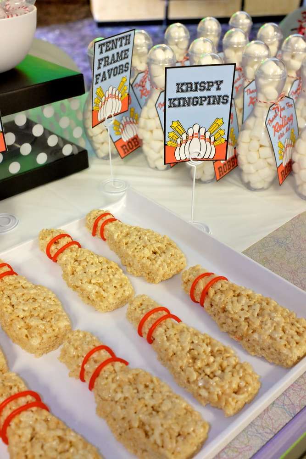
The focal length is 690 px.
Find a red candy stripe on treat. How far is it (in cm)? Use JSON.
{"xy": [101, 368], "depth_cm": 57.4}
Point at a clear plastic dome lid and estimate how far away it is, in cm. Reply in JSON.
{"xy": [161, 55], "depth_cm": 76.8}
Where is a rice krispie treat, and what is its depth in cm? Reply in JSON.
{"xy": [196, 359], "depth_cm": 57.8}
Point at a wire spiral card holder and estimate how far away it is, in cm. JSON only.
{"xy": [192, 221], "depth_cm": 75.8}
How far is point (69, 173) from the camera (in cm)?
85.0
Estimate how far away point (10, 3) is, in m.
0.753
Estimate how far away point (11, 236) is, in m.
0.745
